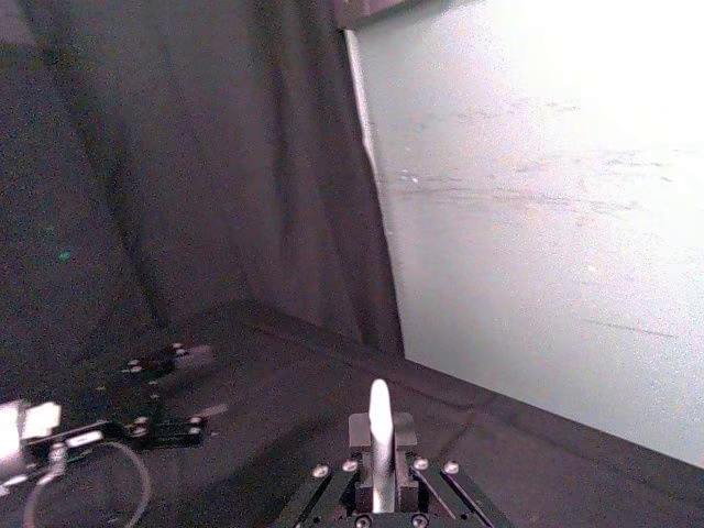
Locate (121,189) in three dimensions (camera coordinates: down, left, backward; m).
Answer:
(-0.129, 0.395, -0.739)

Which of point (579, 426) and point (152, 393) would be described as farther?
point (579, 426)

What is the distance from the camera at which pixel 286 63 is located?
0.81 metres

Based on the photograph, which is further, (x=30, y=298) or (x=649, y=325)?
(x=30, y=298)

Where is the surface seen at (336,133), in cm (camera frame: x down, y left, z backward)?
(-25.7, 3.1, -85.0)

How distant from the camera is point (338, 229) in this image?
3.008 ft

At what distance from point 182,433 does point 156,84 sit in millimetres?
614

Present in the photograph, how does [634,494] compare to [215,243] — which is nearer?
[634,494]

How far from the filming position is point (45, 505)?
443 millimetres

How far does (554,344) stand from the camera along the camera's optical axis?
0.74 m

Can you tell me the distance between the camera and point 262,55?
2.581 ft

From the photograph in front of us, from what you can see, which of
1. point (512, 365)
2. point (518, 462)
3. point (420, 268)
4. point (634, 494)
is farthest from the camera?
point (420, 268)

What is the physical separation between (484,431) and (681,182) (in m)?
0.41

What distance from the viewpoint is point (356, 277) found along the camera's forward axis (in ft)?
3.10

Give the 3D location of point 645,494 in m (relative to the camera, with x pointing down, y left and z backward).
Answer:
(0.180, -0.230, -0.336)

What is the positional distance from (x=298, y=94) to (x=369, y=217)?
275 mm

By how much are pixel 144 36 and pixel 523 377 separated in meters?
0.89

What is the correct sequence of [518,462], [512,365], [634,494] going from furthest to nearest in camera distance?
1. [512,365]
2. [518,462]
3. [634,494]

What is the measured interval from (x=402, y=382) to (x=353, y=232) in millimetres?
445

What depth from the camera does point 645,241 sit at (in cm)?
59.2

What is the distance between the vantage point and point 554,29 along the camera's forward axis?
581 millimetres

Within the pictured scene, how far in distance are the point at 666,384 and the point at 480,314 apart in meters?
0.31

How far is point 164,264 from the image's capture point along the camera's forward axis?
81.2 centimetres
